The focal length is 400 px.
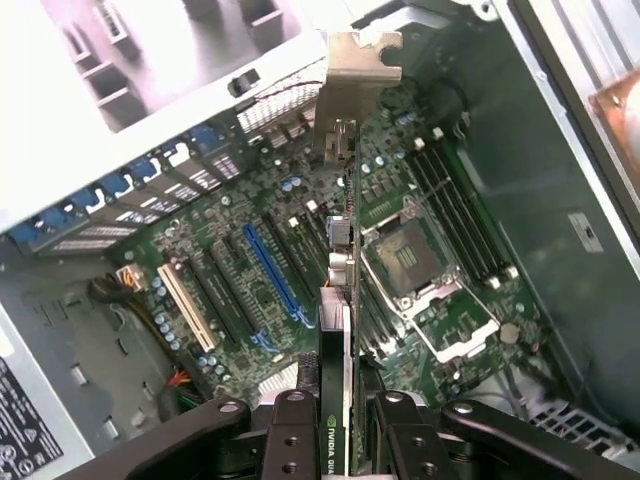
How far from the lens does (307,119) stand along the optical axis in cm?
33.8

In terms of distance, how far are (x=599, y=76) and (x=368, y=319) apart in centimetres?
34.5

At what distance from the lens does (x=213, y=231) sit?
361 millimetres

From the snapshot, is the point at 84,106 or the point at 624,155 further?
the point at 624,155

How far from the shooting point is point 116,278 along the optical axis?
1.143ft

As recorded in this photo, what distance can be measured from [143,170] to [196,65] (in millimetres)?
182

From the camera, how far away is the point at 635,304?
25.5 cm

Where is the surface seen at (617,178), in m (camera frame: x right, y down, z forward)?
(0.176, -0.039, 0.229)

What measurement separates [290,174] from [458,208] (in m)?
0.161

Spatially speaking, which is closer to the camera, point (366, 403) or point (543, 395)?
point (366, 403)

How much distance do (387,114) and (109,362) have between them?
310mm

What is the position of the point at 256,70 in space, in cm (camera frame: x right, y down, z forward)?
(-3.4, -9.5, 21.5)

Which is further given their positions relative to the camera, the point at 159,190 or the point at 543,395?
the point at 543,395

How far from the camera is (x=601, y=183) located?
0.753ft

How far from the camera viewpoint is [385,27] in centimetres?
23.5

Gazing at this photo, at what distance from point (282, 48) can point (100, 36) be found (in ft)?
0.826

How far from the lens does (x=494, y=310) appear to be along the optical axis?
0.379 m

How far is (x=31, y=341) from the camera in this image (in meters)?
0.216

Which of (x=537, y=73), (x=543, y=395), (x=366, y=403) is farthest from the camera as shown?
(x=543, y=395)

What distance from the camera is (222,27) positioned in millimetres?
374

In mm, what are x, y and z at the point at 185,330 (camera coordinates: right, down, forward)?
(-122, 78, 358)

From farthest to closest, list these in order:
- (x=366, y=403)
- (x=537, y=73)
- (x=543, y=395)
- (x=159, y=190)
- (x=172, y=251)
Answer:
(x=543, y=395) > (x=172, y=251) > (x=159, y=190) > (x=537, y=73) > (x=366, y=403)

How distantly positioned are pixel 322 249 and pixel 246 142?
11.6 cm
